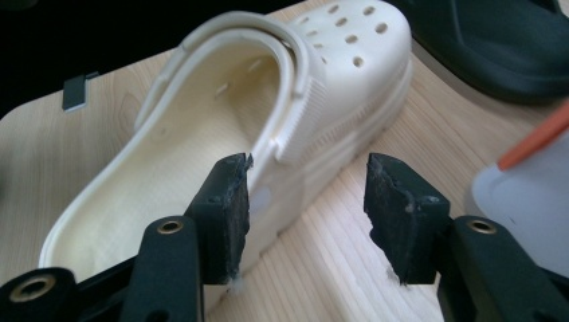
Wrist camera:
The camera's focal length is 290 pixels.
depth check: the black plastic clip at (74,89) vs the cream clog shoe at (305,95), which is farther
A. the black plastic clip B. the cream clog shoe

A.

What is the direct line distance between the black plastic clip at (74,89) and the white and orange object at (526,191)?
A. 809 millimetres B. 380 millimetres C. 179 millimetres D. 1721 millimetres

B.

